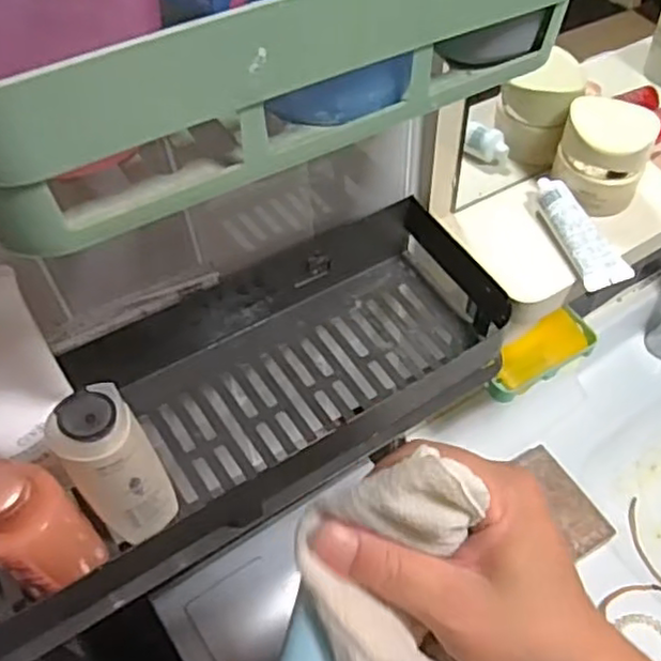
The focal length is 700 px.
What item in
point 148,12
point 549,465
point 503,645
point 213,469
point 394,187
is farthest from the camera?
point 549,465

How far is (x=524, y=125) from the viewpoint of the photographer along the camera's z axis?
50.8 centimetres

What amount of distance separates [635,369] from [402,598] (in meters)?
0.743

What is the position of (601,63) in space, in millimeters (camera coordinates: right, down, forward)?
(250, -245, 628)

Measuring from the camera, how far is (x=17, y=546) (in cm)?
31.9

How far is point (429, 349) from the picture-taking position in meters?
0.471

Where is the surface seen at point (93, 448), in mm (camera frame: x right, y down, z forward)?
(-99, 52, 314)

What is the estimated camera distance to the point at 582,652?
0.251 metres

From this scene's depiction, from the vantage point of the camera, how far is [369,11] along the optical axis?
23.0 centimetres

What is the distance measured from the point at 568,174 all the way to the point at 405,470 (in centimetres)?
33.2

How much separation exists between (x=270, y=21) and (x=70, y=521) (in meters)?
0.251

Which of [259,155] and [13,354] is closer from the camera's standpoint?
[259,155]

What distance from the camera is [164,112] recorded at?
21.7 centimetres

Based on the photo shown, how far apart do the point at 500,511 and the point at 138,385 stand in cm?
27.8

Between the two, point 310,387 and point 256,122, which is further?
point 310,387

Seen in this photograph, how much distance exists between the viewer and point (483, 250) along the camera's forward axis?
49.2cm

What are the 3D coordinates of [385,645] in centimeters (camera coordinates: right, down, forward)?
(2.1, 11.6, 25.0)

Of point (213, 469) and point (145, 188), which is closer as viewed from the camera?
point (145, 188)

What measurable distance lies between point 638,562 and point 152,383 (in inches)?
26.56

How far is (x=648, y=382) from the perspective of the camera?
893 millimetres

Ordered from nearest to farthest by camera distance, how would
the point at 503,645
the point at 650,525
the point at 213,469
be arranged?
the point at 503,645
the point at 213,469
the point at 650,525

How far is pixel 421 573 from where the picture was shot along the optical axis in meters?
0.251

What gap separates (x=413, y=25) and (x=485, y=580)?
7.84 inches
